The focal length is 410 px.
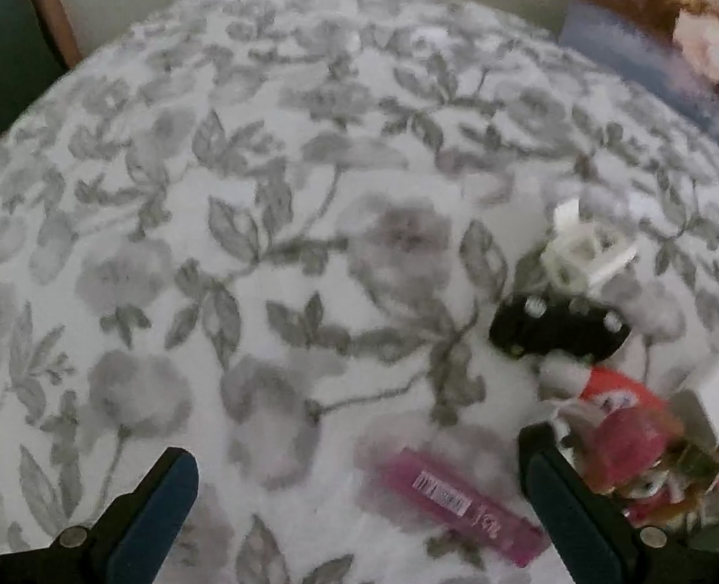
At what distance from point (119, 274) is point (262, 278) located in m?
0.10

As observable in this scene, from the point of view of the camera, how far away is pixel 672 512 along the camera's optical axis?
11.6cm

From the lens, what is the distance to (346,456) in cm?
17.0

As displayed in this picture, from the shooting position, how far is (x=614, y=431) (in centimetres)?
13.0

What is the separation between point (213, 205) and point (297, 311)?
0.09 metres

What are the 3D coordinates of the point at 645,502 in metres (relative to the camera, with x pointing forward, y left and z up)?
(0.125, -0.126, -0.087)

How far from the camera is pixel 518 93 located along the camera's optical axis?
29.4cm

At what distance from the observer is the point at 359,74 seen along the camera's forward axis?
0.30 m

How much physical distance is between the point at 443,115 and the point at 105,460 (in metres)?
0.31

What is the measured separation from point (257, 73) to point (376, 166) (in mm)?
160

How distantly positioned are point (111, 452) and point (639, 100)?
524mm

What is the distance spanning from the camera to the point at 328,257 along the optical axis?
217mm

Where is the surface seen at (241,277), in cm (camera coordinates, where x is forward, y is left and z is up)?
(21.2, 6.4, 0.9)

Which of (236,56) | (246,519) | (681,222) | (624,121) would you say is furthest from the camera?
(236,56)

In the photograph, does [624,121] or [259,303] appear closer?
[259,303]

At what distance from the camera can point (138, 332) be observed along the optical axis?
19.8 centimetres

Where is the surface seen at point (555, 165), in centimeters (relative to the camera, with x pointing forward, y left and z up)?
(25.3, -13.7, 9.3)

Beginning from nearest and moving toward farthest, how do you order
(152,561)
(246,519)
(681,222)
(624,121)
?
(152,561) < (246,519) < (681,222) < (624,121)

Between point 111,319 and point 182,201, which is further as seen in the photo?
point 182,201

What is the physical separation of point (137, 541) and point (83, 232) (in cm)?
24.2

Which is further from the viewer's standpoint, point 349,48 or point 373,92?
point 349,48

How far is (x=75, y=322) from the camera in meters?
0.20

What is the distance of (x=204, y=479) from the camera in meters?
0.16
